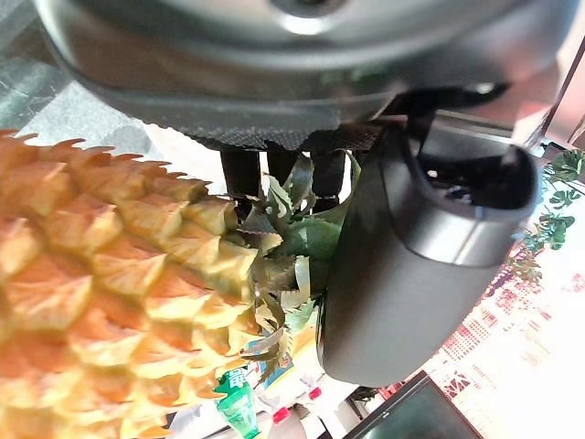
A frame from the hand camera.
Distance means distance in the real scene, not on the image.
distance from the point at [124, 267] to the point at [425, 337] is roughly 3.5 in
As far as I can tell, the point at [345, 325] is 2.9 in from the camera.
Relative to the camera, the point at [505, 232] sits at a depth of 2.1 in.
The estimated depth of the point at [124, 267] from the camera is 3.3 in.
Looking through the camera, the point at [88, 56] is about 1.9 in away.
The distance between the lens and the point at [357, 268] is 2.6 in.
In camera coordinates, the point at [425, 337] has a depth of 2.8 in.
